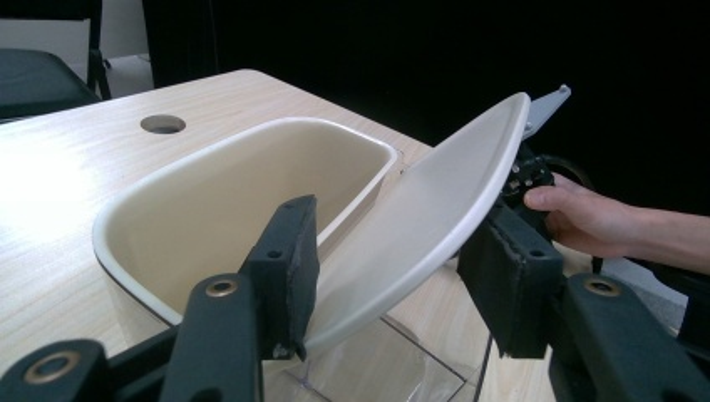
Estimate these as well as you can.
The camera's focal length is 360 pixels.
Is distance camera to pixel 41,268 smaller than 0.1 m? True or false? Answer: false
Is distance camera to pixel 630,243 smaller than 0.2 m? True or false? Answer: false
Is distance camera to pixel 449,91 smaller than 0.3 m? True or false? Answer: false
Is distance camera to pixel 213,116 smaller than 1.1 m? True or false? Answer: true
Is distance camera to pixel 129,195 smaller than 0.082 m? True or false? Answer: false
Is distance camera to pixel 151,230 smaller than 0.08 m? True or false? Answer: false
